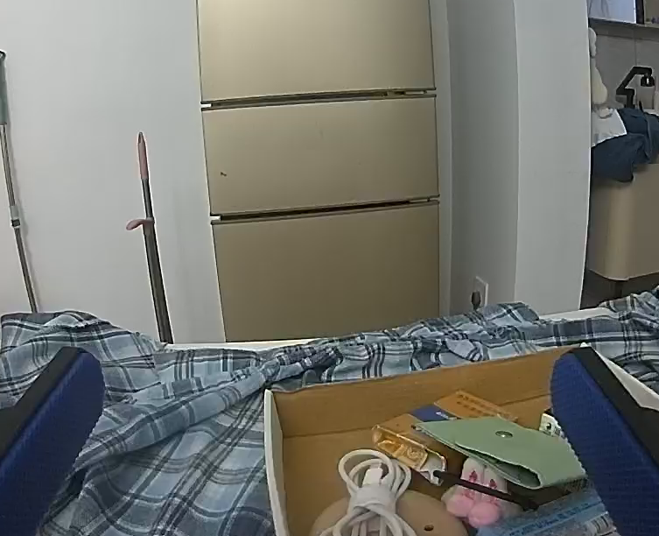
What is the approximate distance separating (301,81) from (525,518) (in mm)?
1021

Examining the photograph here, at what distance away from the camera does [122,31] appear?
1.441m

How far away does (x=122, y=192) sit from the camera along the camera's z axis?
1586 millimetres

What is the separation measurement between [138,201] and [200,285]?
0.333 metres

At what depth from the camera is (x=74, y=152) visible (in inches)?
60.07

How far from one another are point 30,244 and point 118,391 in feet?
4.710

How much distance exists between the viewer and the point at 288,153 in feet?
3.751

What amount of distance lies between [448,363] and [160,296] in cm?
106.4

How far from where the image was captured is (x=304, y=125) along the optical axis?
1129mm

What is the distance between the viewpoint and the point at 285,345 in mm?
515

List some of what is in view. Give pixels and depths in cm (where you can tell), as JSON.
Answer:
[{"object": "gold refrigerator", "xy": [317, 59], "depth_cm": 109.0}, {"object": "green pouch", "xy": [504, 448], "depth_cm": 26.0}, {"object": "blue plaid shirt", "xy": [153, 489], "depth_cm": 30.8}, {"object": "coiled white cable", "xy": [369, 519]}]

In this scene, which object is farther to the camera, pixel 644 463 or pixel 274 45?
pixel 274 45

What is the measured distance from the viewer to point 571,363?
97mm

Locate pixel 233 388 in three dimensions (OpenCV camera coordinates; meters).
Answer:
(-0.074, 0.094, 0.406)

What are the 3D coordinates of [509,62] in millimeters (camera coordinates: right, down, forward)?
(478, -528, 1283)

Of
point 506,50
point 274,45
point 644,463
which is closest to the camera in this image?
point 644,463

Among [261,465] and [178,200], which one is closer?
[261,465]

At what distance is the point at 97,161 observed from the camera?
5.069 feet
